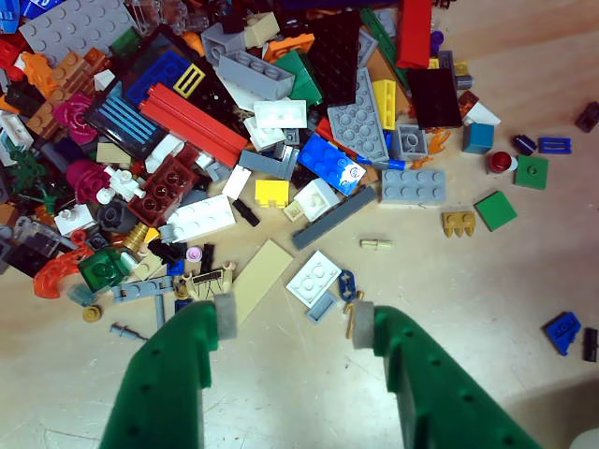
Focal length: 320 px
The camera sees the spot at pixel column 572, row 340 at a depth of 245mm.
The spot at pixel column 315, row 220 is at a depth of 248mm.
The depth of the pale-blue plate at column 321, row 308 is 251mm.
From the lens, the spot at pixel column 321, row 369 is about 249mm away.
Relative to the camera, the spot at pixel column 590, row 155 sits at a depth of 256mm.
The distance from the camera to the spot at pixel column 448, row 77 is 250mm.
